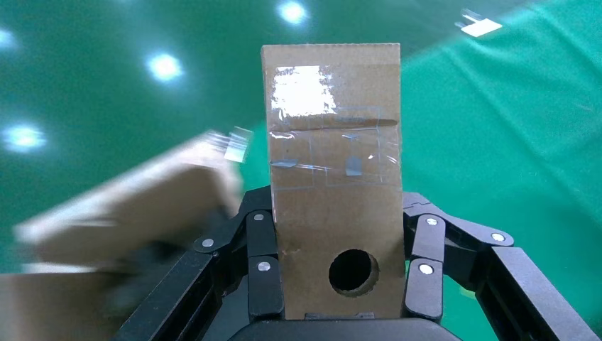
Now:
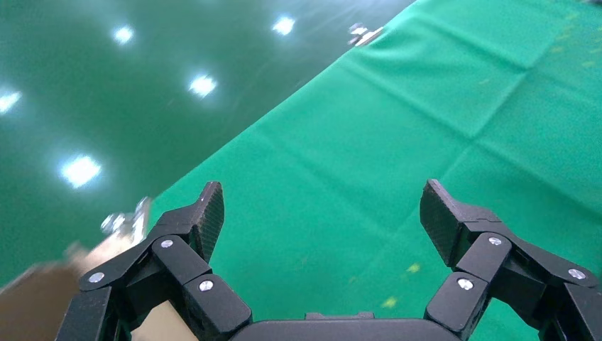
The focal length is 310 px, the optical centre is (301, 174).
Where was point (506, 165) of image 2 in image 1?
[565, 194]
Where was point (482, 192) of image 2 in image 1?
[529, 211]
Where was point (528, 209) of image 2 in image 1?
[566, 239]
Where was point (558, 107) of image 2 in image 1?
out of view
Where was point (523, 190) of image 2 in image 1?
[570, 221]
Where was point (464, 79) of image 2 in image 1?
[563, 99]
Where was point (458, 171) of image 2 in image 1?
[515, 185]
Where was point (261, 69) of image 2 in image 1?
[369, 38]
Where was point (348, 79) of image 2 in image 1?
[446, 70]
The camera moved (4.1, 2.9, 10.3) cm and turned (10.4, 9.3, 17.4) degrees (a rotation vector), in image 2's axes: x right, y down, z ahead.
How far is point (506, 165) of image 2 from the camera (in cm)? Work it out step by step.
In image 1: (565, 194)
Lens distortion: small
Without the rotation = (565, 194) rotated by (-10.4, -9.3, -17.4) degrees = (492, 180)
Disparity in y = 180 - 165 = 15 px
Pixels from centre = 180 - 174 = 6 px
Depth = (focal length * move down - pixels from centre * move ahead) / disparity = (310 * 2.9 - 6 * 10.3) / 15 = (899 - 61.8) / 15 = 837.2 / 15 = 55.8 cm
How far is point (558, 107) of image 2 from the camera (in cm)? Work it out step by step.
In image 1: out of view, so can't triangulate
Depth by eye ~ 64.2 cm
